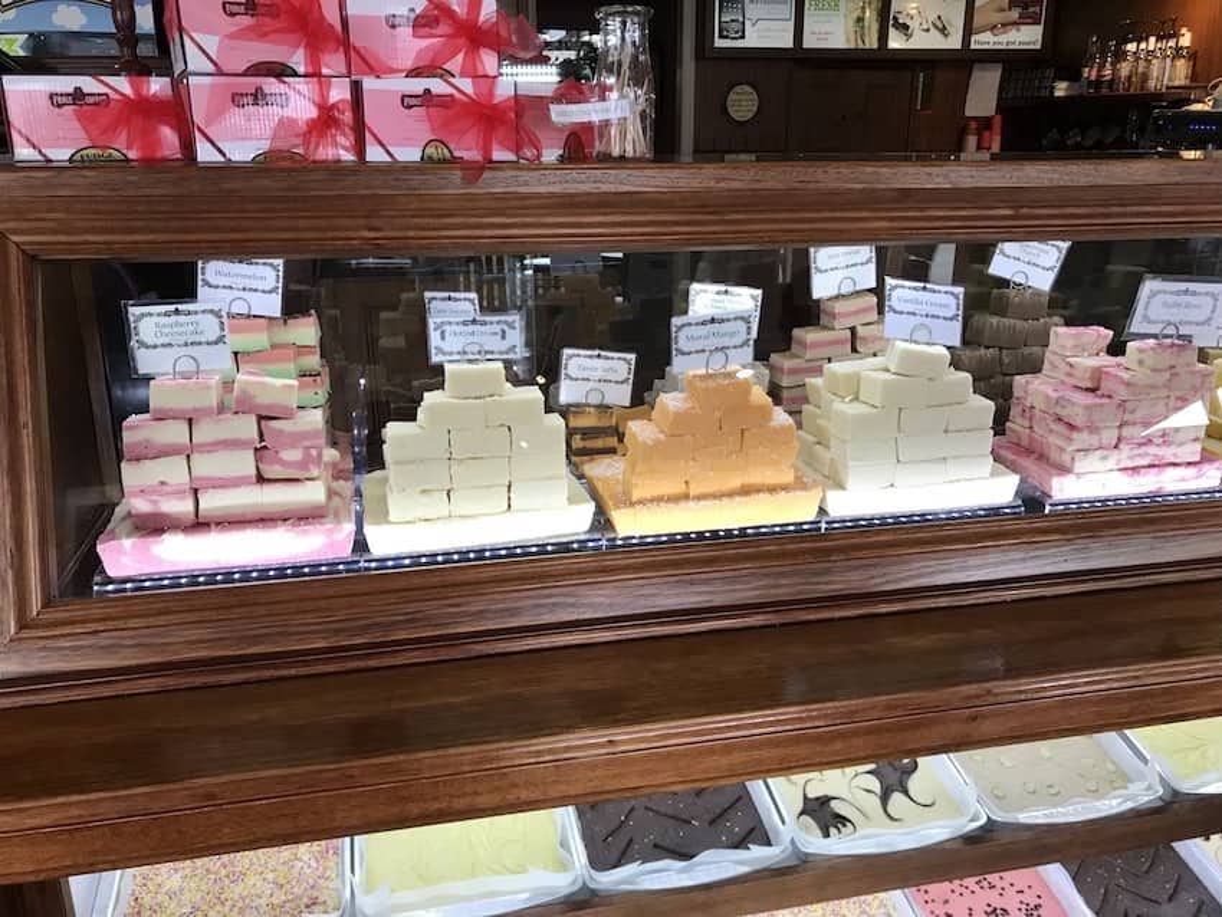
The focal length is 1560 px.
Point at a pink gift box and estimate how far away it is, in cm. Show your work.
Position in the image: (272, 120)
Edges: (191, 115), (355, 124)
Apparent span = √((355 - 191)² + (124 - 115)²) = 164 px
True span ≈ 15.6 cm
Distance = focal length · true span / apparent span = 1560 · 15.6 / 164 = 148.4 cm
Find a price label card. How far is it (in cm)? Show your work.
Position in the image: (177, 338)
Edges: (128, 334), (227, 341)
Apparent span = √((227 - 128)² + (341 - 334)²) = 99 px
True span ≈ 10.7 cm
Distance = focal length · true span / apparent span = 1560 · 10.7 / 99 = 168.6 cm
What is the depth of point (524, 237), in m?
1.486
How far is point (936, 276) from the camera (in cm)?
186.2
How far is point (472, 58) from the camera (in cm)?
148.8
